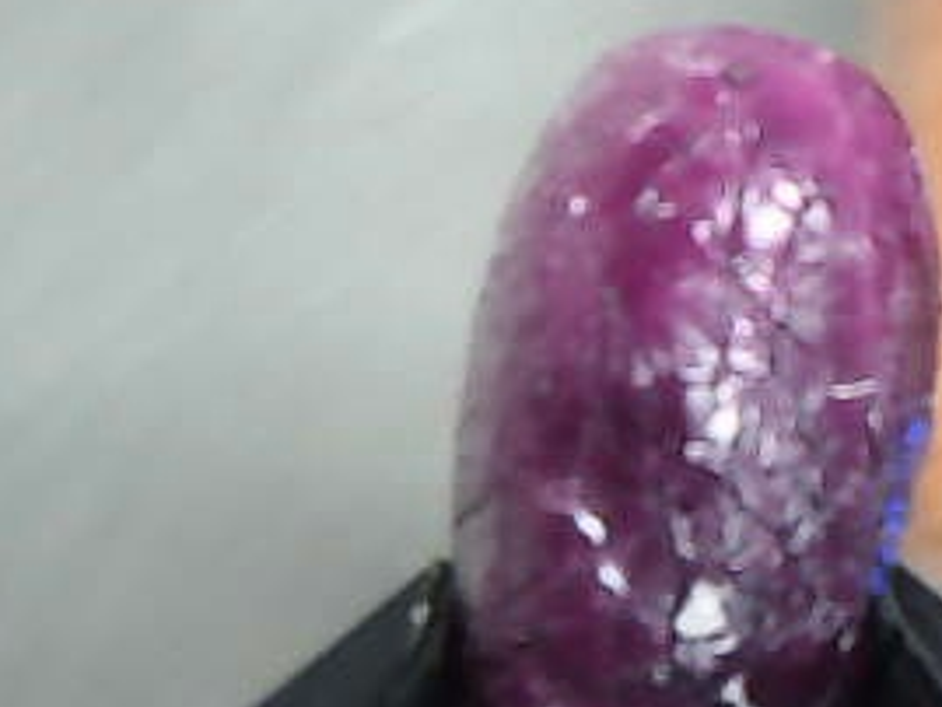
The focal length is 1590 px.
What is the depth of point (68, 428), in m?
0.56
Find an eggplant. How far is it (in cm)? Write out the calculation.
Pixel: (698, 463)
Edges: (453, 559), (865, 618)
Size in pixels = √((865 − 453)² + (618 − 559)²) = 416 px
Physical size ≈ 2.9 cm
Depth = focal length × physical size ÷ size in pixels = 1590 × 2.9 ÷ 416 = 11.1 cm
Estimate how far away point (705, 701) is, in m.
0.10
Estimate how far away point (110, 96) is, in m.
0.61
